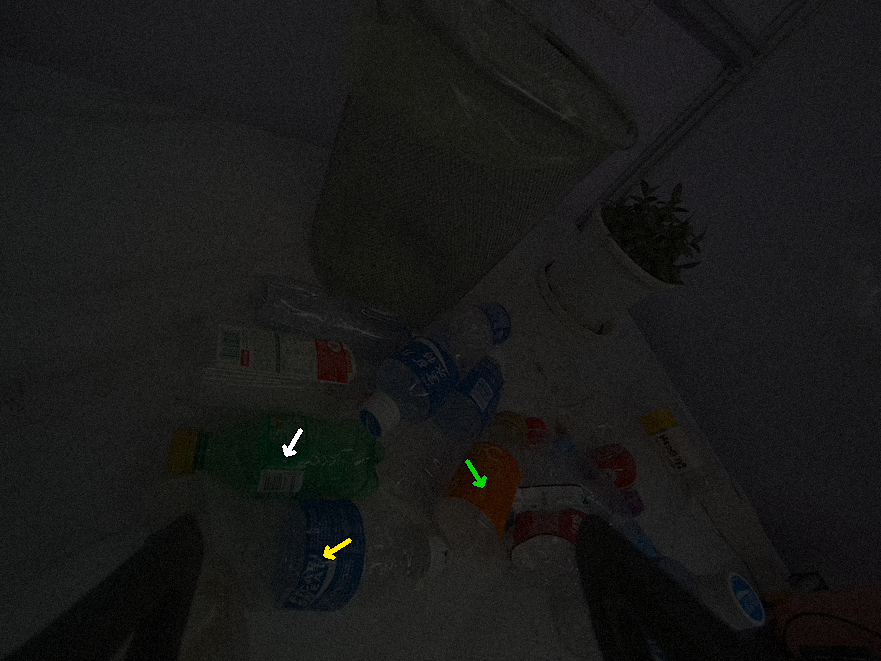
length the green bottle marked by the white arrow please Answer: 16.2 centimetres
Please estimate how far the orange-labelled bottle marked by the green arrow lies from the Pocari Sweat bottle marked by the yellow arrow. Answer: 15.0 centimetres
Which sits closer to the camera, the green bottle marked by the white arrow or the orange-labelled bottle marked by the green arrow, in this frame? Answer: the green bottle
